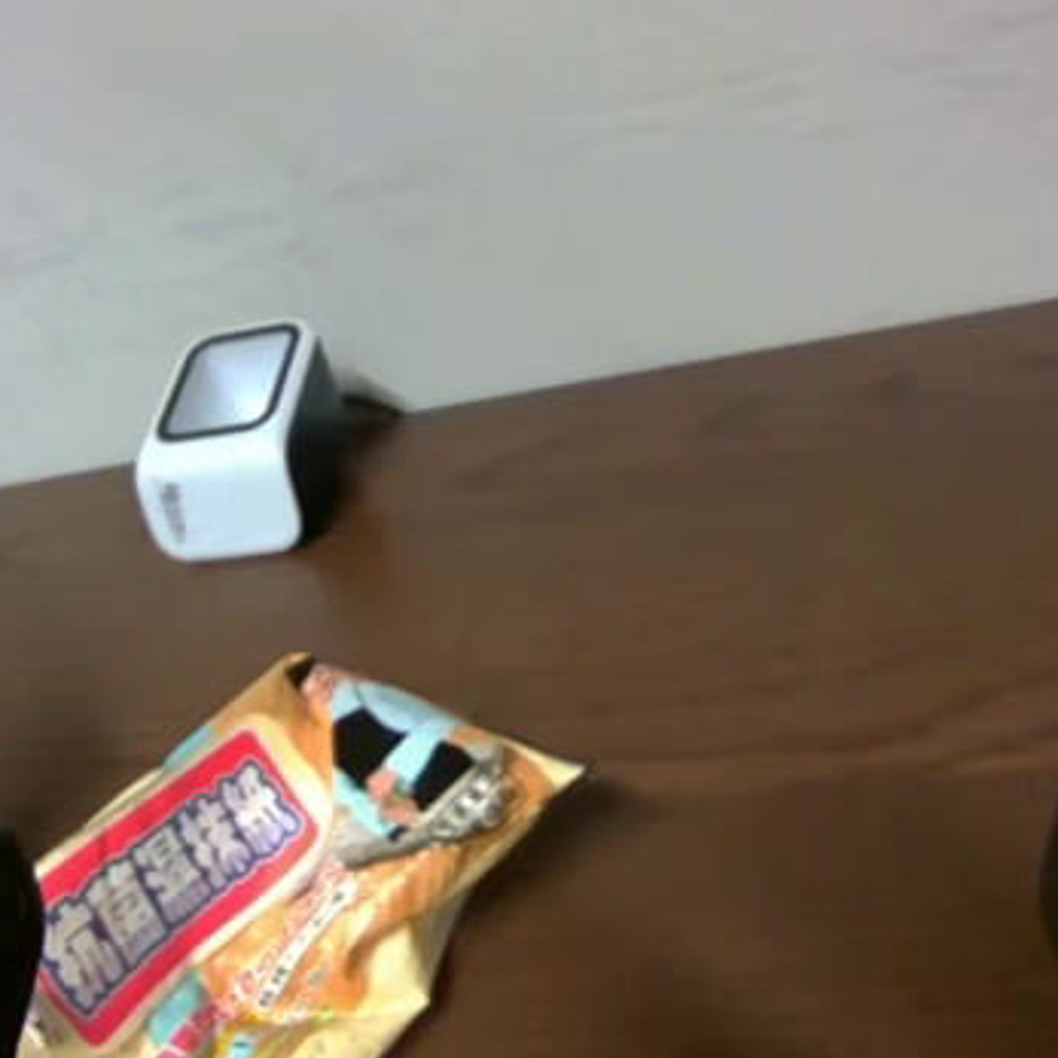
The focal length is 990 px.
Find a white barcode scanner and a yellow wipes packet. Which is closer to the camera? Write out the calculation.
White barcode scanner: at (245, 437), depth ≈ 49.9 cm
Yellow wipes packet: at (260, 882), depth ≈ 26.4 cm
Comparison: 26.4 < 49.9
Closer to the camera: yellow wipes packet
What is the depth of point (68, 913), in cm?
24.2
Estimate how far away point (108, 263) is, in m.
0.61
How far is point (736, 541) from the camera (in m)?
0.42
